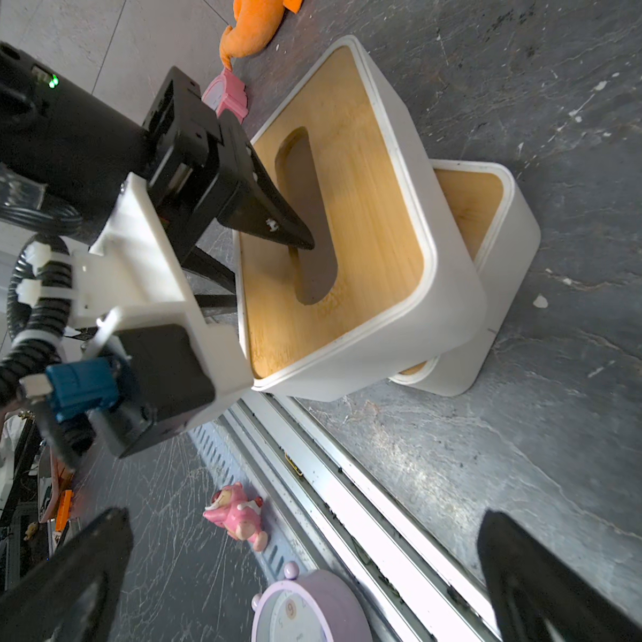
Would the pink figurine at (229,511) need to move right to be level horizontally with the gripper, the gripper staying put?
A. Yes
B. No
A
Picture the gripper moving 60 mm forward the way it points: would its fingertips end up past the pink figurine?
A. No
B. Yes
A
Could the fingertips reach the pink clock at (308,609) only by traveling more than 80 mm in a straight line?
A. Yes
B. No
A
